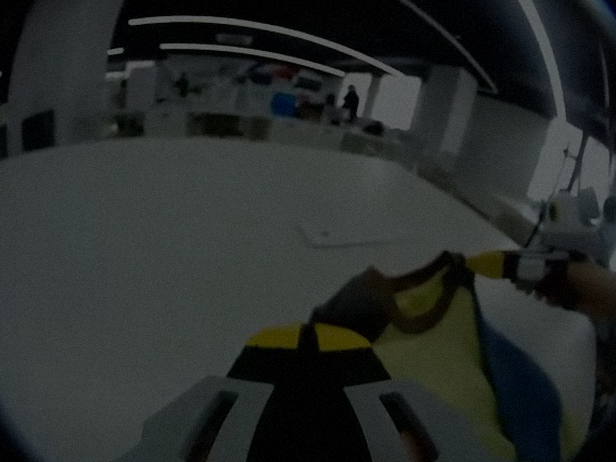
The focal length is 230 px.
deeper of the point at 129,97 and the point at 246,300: The point at 129,97
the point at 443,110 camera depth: 11 feet
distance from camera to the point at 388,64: 15 feet
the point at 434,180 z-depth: 9 feet
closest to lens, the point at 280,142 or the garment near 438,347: The garment near 438,347
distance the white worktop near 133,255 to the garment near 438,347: 1 foot
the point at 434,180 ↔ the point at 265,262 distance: 11 feet
